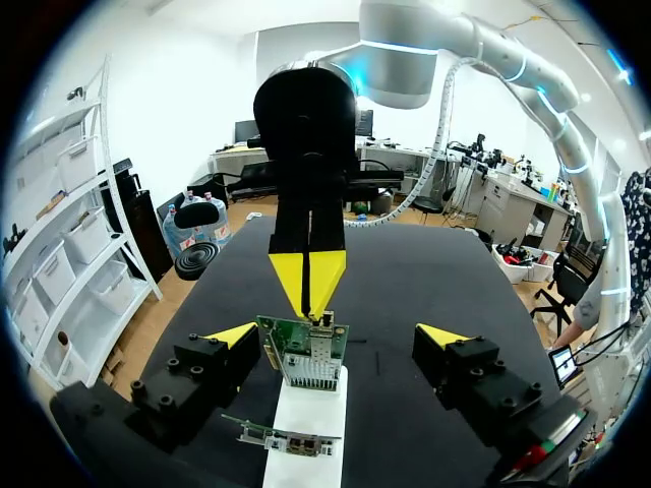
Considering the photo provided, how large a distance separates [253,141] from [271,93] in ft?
0.320

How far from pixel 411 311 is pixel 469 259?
244 mm

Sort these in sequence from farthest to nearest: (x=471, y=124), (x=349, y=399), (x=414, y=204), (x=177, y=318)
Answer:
(x=471, y=124) > (x=414, y=204) > (x=177, y=318) > (x=349, y=399)

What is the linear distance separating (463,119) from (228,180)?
341.9 cm

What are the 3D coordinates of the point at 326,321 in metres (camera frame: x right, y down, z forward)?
(-0.007, 0.051, 0.142)

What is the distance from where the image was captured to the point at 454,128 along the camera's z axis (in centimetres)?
226.5

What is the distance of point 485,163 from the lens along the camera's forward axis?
152.6 centimetres

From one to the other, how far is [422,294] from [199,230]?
191.5 centimetres

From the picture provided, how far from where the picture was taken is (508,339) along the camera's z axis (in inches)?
10.19

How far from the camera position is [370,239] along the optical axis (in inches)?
20.12

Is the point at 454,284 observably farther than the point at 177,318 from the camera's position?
Yes

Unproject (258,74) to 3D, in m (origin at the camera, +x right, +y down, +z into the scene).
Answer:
(-1.102, -2.504, 2.172)

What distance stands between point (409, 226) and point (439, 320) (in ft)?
1.043

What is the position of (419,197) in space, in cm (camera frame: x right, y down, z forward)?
(82.9, -50.2, 195.7)

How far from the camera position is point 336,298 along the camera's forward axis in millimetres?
355

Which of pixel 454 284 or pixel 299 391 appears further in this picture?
pixel 454 284

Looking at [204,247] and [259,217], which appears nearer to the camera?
[259,217]

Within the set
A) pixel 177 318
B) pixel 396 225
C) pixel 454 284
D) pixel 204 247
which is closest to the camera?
pixel 177 318

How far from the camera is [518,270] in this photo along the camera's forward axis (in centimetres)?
128.6

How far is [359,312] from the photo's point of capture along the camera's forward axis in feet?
1.084

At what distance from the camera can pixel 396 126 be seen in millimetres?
2378

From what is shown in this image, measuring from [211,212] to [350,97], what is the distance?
4.200 ft

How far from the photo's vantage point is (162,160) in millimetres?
1493
